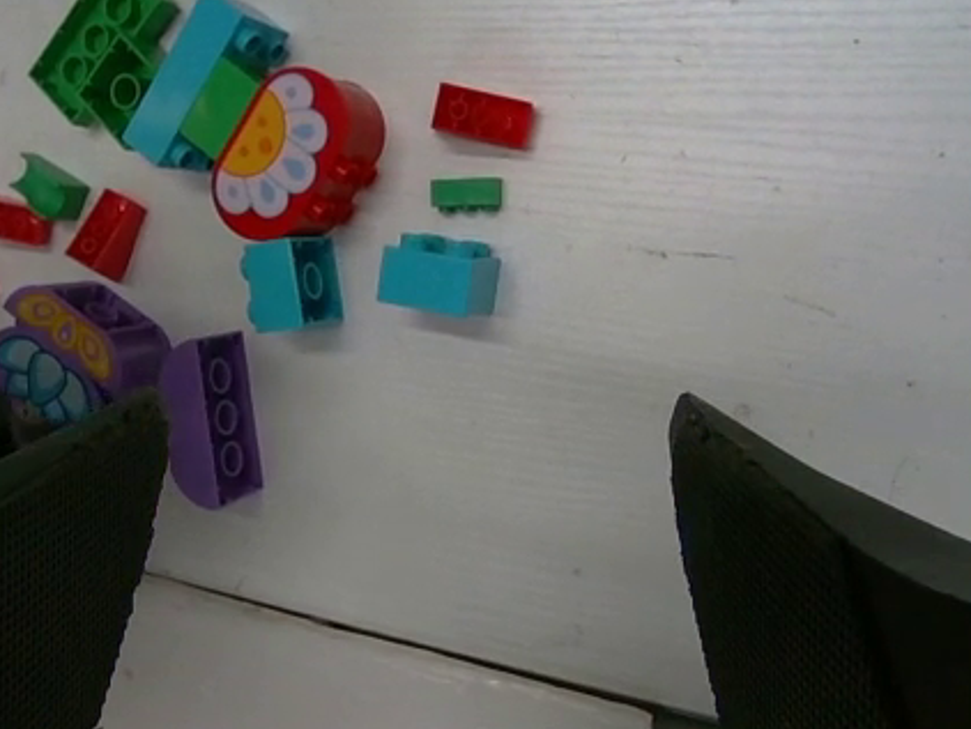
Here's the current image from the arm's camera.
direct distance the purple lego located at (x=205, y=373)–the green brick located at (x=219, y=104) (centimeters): 9.8
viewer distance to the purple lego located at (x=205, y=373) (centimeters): 33.3
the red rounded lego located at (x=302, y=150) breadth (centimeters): 4.7
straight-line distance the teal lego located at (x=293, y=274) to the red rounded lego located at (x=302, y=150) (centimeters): 4.2
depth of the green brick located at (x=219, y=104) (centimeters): 31.6
